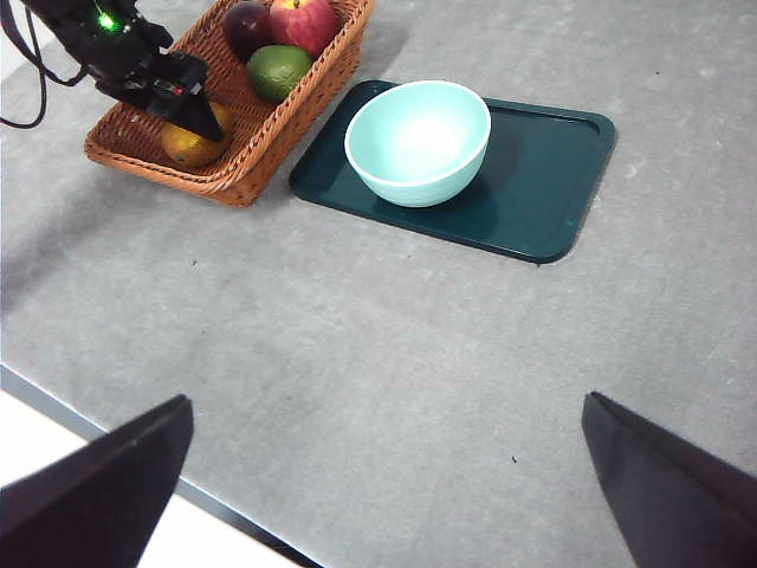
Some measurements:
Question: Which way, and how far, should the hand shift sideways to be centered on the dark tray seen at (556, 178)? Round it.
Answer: right 14 centimetres

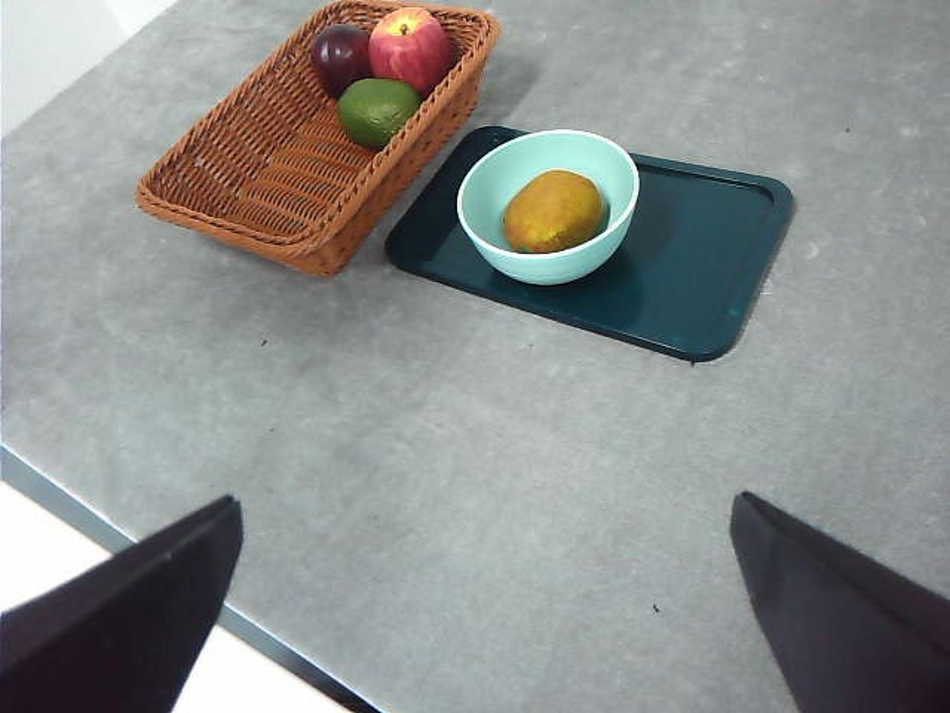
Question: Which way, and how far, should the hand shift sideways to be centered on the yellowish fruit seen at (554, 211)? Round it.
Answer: right 4 centimetres

